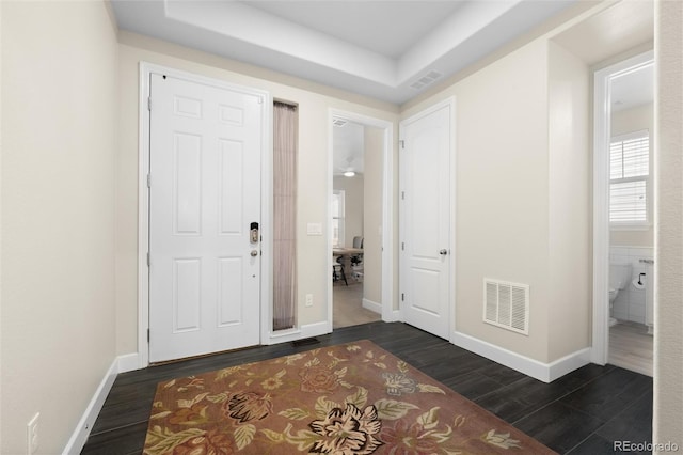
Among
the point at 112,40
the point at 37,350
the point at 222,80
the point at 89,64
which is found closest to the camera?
the point at 37,350

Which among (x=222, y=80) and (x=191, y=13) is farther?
(x=222, y=80)

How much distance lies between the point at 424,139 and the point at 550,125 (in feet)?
4.65

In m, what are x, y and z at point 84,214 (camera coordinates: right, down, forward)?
(-1.49, -0.08, 1.72)

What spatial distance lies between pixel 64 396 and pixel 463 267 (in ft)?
10.1

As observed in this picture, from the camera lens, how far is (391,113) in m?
3.92

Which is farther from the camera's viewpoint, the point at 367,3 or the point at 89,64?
the point at 367,3

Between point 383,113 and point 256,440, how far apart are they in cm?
361

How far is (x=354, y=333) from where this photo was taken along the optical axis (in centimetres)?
340

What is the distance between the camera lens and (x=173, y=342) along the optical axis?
264cm

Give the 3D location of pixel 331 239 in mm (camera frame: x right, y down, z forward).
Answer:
(-120, 145, 3502)

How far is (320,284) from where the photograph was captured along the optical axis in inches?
134

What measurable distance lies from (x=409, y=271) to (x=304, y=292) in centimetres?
138

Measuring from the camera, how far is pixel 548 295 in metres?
2.36

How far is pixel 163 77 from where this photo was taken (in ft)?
8.65

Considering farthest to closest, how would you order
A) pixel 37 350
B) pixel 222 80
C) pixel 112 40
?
pixel 222 80, pixel 112 40, pixel 37 350

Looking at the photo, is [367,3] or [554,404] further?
[367,3]

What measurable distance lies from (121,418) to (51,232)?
131cm

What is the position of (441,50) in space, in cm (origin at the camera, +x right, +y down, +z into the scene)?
(96, -171, 286)

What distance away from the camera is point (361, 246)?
813cm

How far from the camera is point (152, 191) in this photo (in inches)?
102

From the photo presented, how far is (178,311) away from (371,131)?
11.2 feet

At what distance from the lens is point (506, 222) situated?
2.65 m
